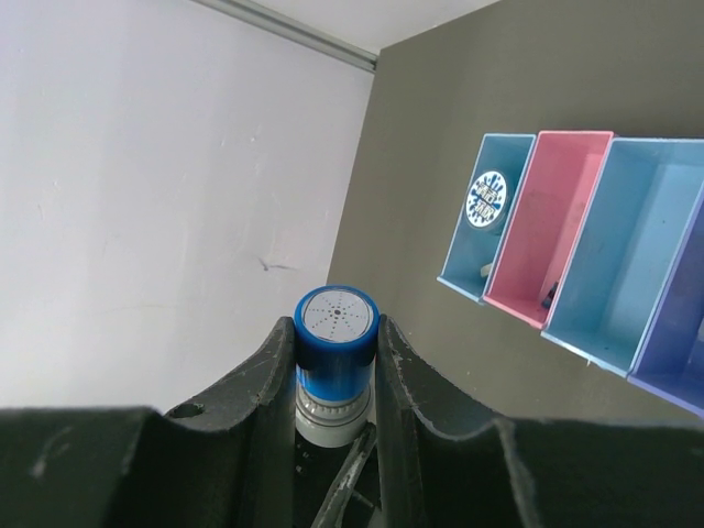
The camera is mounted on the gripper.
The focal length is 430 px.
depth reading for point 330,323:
13 cm.
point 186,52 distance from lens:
76 cm.
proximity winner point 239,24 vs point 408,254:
Point 408,254.
